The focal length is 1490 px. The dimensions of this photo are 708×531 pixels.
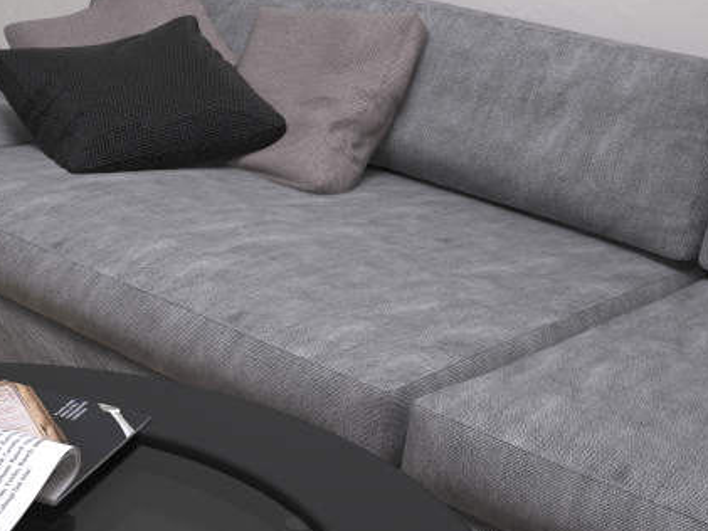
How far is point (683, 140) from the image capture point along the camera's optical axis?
236 centimetres

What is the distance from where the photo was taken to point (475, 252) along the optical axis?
230 centimetres

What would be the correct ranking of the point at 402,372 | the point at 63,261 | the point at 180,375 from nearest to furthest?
1. the point at 402,372
2. the point at 180,375
3. the point at 63,261

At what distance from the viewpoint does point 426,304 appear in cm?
206

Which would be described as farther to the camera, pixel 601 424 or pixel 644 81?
pixel 644 81

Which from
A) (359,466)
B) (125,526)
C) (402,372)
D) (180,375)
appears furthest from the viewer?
(180,375)

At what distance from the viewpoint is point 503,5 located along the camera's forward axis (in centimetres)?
293

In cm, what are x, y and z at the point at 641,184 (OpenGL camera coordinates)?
(46, 13, -239)

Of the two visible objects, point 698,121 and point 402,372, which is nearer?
point 402,372

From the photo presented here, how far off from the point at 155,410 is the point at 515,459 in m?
0.41

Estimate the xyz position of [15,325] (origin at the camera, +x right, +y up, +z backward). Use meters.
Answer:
(-0.50, -0.09, -2.22)

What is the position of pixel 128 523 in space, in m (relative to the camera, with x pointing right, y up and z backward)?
(-0.21, -0.24, -1.42)

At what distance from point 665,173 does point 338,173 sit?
0.53 meters

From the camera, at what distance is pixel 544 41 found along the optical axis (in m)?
2.52

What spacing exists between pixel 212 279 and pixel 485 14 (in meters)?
0.86

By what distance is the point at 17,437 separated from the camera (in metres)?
1.43

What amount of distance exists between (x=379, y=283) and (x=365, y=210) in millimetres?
345

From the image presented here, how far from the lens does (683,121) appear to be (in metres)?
2.36

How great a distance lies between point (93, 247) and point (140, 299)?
0.16 meters

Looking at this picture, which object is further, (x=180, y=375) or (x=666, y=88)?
(x=666, y=88)

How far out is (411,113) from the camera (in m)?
2.64

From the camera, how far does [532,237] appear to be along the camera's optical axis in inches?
95.4

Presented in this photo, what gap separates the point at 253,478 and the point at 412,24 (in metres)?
1.27
